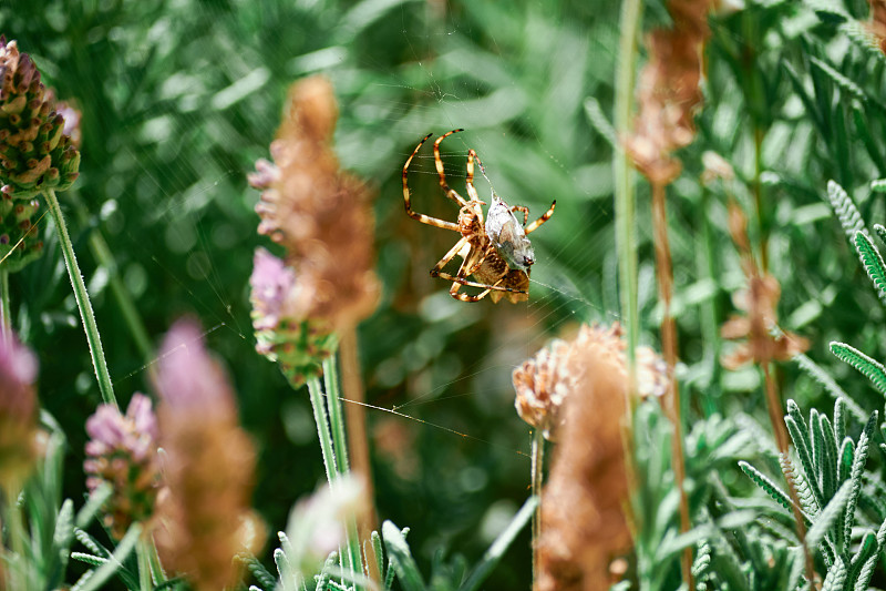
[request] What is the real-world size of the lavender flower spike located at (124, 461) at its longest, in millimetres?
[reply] 20 millimetres
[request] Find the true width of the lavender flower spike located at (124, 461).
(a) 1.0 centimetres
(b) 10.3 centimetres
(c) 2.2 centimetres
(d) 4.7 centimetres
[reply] (a)
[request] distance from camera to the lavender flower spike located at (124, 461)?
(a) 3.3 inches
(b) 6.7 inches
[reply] (b)
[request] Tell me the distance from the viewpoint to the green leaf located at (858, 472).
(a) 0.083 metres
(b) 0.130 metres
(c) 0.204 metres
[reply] (c)
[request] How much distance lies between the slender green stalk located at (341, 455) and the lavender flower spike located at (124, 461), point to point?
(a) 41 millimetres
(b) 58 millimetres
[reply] (a)
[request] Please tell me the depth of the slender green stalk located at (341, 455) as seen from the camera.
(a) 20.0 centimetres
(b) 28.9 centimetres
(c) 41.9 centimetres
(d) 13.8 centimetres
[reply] (a)
